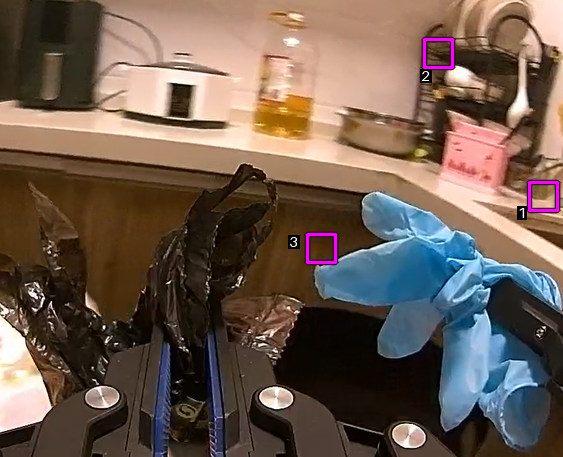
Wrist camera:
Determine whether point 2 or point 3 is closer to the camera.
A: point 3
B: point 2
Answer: A
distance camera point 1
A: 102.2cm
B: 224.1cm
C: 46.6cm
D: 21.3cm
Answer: A
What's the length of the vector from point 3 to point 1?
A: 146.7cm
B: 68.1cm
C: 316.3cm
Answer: B
